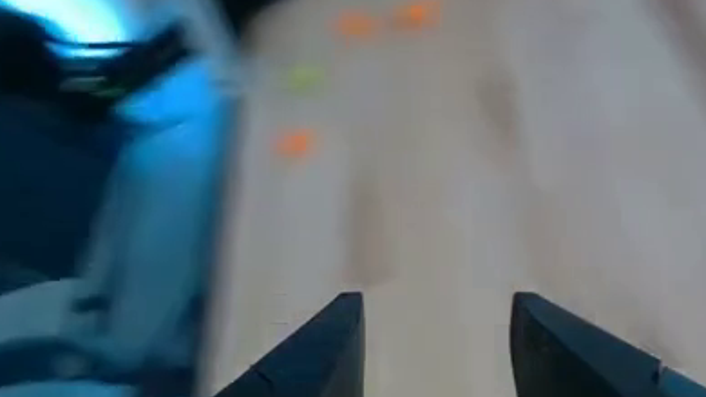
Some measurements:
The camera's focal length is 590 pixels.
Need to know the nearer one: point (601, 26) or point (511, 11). point (601, 26)
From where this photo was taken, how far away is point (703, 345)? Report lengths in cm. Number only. 21.4
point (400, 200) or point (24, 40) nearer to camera point (400, 200)
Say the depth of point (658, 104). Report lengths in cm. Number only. 27.9
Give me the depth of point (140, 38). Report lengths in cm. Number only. 70.8
